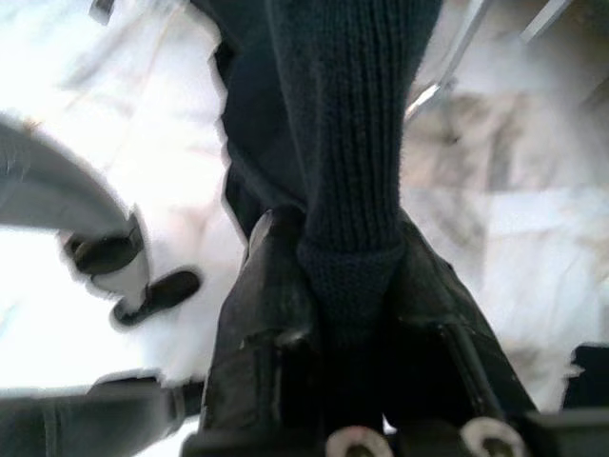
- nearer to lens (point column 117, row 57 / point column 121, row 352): Point column 121, row 352
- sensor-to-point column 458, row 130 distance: 103.3 centimetres
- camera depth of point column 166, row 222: 88.4 centimetres
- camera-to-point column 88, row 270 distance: 47.5 centimetres
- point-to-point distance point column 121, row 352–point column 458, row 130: 98.0 centimetres
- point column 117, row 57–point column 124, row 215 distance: 74.9 centimetres
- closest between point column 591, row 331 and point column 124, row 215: Point column 124, row 215
